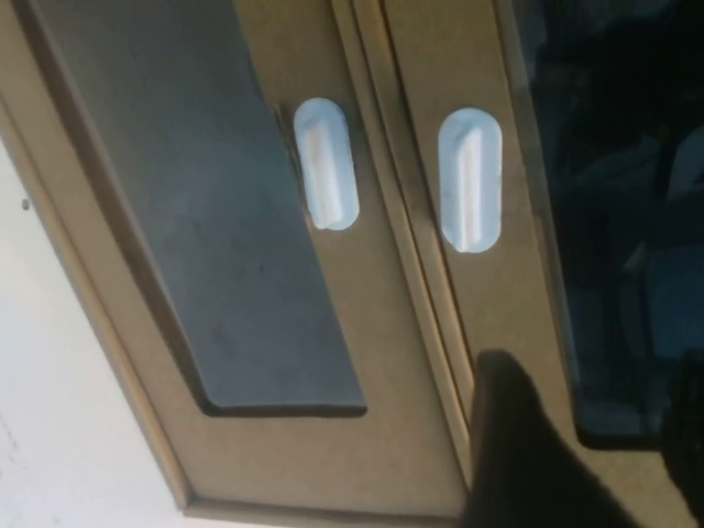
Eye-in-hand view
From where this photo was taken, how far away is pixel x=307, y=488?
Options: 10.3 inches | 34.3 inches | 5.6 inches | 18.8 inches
10.3 inches

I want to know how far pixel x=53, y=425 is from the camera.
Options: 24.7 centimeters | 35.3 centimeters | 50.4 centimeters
24.7 centimeters

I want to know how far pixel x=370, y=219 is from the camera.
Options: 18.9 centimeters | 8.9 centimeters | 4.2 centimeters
18.9 centimeters

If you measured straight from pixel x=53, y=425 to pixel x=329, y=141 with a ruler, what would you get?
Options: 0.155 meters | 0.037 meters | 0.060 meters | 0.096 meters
0.155 meters

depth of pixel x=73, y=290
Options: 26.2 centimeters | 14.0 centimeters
26.2 centimeters

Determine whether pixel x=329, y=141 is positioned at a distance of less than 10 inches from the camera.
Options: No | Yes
Yes

